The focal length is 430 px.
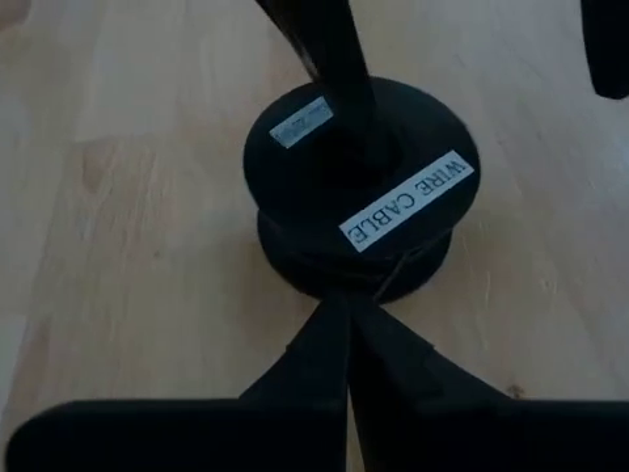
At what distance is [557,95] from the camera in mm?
182

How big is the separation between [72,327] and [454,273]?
12.1 centimetres

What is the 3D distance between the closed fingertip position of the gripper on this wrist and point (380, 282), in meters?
0.02

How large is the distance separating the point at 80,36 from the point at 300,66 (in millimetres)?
116

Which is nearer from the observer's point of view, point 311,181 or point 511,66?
point 311,181

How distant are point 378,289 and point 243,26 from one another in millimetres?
159

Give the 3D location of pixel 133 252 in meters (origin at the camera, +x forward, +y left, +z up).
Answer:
(0.144, 0.062, -0.006)

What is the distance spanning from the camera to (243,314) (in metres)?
0.13

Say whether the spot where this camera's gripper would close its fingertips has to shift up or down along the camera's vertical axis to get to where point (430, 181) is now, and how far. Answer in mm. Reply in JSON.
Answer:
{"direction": "up", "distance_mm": 34}

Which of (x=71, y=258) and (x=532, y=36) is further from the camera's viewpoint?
(x=532, y=36)

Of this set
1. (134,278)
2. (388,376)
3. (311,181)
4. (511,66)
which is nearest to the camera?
(388,376)

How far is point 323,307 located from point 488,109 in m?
0.13

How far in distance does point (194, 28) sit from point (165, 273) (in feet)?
0.45

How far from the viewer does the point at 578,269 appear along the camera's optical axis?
0.14 metres

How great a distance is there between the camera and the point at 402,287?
131 millimetres

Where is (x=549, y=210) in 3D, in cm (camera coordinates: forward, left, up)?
(15.0, -8.2, 0.9)

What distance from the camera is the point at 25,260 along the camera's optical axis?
0.14 metres

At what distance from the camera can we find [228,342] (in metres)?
0.13

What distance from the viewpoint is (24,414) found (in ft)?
0.38

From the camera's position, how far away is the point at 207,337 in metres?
0.13

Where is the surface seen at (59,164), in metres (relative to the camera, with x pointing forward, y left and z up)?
(0.166, 0.101, 0.028)

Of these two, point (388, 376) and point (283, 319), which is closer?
point (388, 376)

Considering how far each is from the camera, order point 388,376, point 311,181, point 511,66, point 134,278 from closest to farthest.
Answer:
point 388,376 < point 311,181 < point 134,278 < point 511,66

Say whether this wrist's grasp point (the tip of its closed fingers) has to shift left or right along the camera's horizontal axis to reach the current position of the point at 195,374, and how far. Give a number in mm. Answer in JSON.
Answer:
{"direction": "left", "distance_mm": 43}

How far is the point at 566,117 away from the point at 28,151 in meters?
0.22

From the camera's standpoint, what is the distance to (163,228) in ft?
0.49

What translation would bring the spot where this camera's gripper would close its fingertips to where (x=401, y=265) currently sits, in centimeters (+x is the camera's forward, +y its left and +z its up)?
(0.9, -1.5, 1.1)
